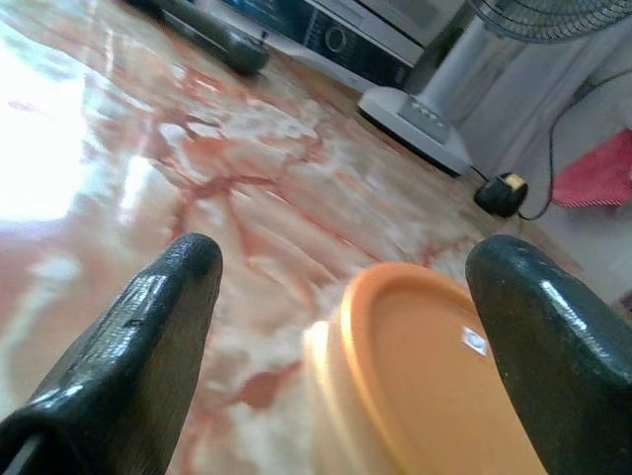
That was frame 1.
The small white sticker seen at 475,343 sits 7.1in from the camera.
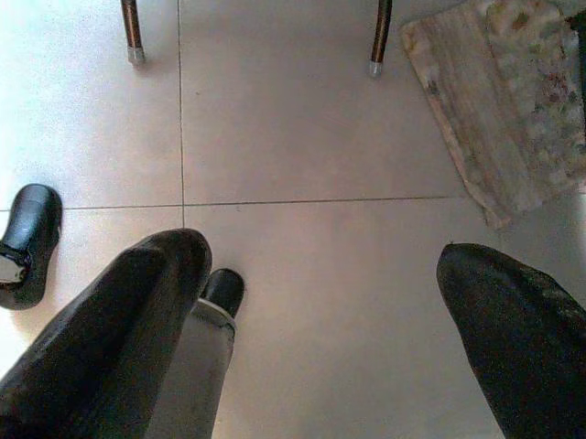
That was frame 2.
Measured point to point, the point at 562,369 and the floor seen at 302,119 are 24.3in apart.
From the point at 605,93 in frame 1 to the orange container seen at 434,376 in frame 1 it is 35.8in.
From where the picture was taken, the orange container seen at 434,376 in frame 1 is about 5.9in away.
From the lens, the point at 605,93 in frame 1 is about 31.6in away.
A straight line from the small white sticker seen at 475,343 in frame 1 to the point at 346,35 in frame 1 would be 35.3in long.
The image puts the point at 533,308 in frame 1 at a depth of 3.0in.
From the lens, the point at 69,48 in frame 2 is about 23.8in away.
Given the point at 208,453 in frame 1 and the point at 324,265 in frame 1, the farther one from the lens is the point at 324,265 in frame 1.
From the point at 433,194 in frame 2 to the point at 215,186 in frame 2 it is 15.5in.
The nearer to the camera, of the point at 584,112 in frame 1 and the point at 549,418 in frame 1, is the point at 549,418 in frame 1.
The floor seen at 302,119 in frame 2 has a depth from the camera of 25.4in.
